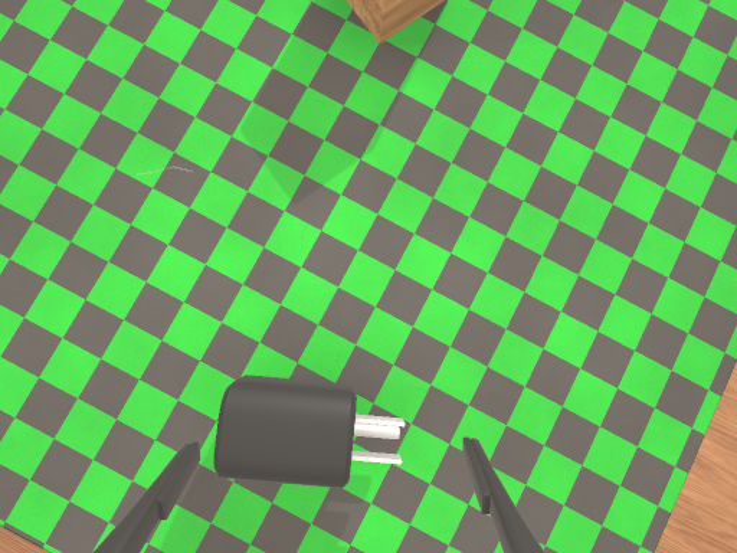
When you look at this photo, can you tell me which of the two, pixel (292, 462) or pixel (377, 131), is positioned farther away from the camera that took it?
Pixel (377, 131).
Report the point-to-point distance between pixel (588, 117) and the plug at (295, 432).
0.178 m.
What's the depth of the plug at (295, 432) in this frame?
0.146 m.
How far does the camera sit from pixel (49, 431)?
0.178 m.
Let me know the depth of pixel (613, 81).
0.201 m.
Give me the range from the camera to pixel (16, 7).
0.193 m.
